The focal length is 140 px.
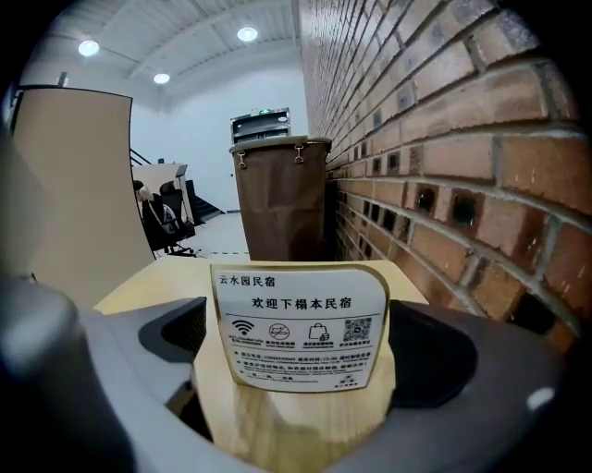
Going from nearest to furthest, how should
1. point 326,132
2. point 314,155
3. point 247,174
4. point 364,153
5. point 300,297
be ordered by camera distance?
point 300,297
point 364,153
point 314,155
point 247,174
point 326,132

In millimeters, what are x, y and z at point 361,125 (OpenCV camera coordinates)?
(205, -332, 342)

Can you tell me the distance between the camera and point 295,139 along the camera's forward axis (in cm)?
43.3

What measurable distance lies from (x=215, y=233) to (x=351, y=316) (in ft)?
10.18

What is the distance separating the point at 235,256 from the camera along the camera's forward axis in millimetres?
1797

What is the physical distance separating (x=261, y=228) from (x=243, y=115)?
180.31 inches

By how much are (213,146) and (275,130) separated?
199.8cm

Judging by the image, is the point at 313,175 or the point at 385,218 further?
the point at 313,175

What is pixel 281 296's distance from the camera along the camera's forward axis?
7.9cm

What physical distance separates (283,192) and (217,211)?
460.2 cm

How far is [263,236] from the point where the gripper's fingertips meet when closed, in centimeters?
48.2

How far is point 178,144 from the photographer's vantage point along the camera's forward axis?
3439mm

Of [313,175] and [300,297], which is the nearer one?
[300,297]

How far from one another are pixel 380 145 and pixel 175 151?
6005 mm

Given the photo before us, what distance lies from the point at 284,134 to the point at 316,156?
13.096 feet

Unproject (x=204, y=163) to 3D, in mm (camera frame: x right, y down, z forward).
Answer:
(-2893, -2256, 3765)

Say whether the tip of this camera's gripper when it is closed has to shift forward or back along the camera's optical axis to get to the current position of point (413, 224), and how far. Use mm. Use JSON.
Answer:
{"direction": "forward", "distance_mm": 84}

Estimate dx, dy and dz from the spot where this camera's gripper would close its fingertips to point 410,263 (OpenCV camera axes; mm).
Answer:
(208, 1, 92)

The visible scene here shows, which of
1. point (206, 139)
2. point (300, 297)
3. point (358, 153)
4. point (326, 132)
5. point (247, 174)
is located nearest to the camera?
point (300, 297)

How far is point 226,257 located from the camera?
5.807 ft

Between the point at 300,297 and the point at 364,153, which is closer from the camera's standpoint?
the point at 300,297

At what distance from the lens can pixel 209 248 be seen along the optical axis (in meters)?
2.00

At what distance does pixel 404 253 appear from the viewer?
216mm

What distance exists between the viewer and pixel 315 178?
482 millimetres

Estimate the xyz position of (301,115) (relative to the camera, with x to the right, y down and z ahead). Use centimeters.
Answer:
(18.0, -330.8, 321.6)

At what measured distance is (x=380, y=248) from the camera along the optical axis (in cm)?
30.6

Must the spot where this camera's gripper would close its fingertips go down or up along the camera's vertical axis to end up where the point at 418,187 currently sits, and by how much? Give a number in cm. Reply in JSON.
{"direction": "up", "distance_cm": 12.4}
